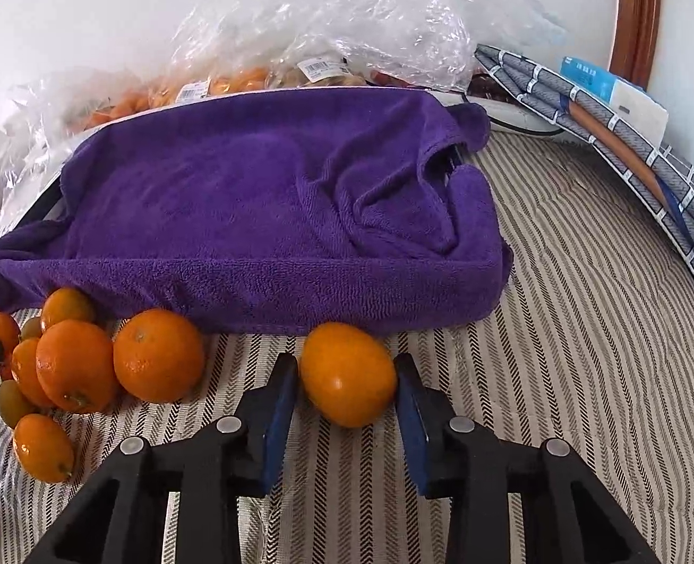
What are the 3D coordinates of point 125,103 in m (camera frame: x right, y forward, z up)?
(-0.304, 0.322, 0.244)

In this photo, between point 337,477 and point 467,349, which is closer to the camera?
point 337,477

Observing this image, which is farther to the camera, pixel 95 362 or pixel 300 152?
pixel 300 152

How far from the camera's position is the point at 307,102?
24.7cm

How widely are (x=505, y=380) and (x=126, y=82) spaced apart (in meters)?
0.549

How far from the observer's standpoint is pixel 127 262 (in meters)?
0.118

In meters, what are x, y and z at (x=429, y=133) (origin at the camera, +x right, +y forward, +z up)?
(0.054, 0.191, 0.096)

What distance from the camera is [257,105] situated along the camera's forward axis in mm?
250

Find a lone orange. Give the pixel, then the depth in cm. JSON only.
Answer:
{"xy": [348, 373], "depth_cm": 9.6}

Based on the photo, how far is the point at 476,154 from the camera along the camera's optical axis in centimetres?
23.8

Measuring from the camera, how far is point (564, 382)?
4.55 inches

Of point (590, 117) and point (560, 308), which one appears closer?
point (560, 308)

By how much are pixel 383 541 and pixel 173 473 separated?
0.235 feet

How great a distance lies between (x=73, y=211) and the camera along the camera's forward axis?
0.638 feet

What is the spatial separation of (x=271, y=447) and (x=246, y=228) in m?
0.132

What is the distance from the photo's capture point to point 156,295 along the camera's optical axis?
124mm

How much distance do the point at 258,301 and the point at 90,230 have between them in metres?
0.176

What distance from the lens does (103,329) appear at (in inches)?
5.48
